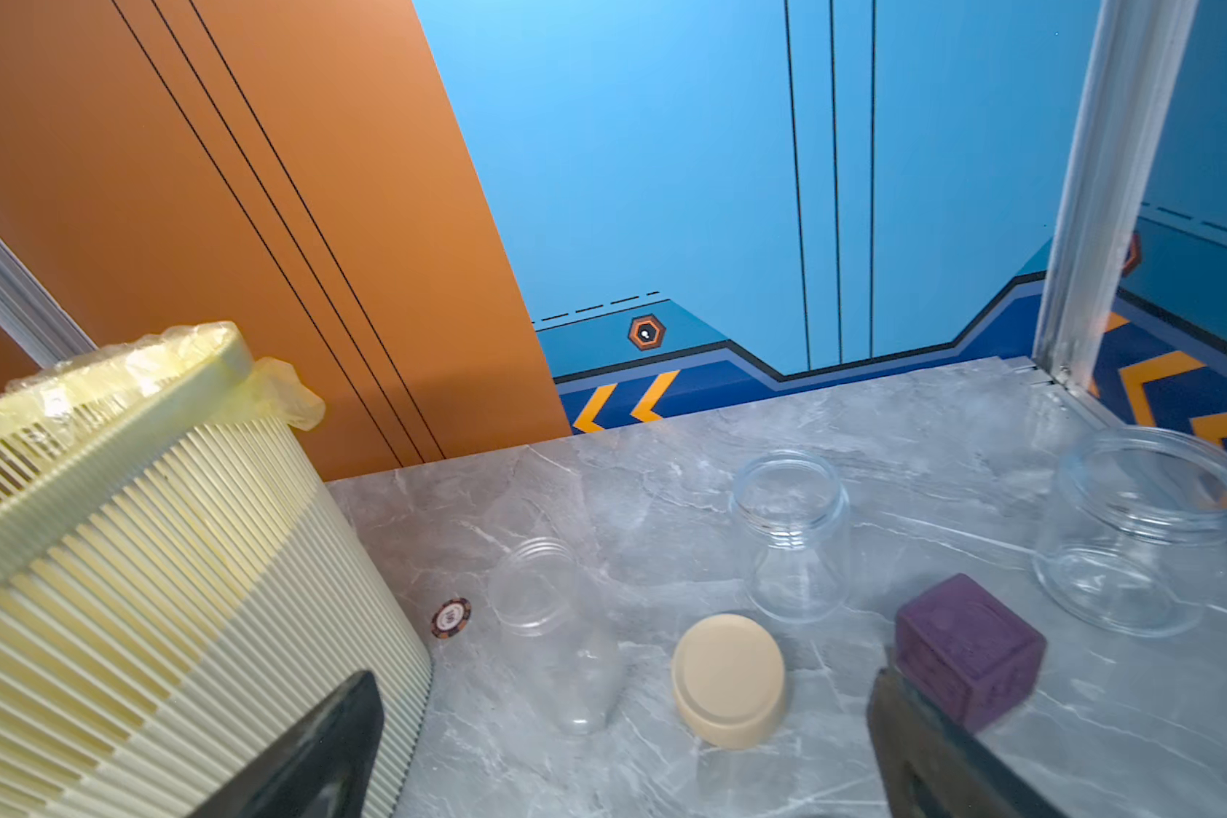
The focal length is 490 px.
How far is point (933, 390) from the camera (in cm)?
55.0
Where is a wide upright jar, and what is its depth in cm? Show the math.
Pixel: (1145, 535)
Endpoints: (1119, 632), (1174, 432)
Size in the image = √((1174 − 1119)² + (632 − 432)²) = 207 px
Real size ≈ 12.6 cm
Depth = focal length × real size / size in the image = 490 × 12.6 / 207 = 29.8 cm
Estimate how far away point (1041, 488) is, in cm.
41.8
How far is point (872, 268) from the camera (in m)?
0.544
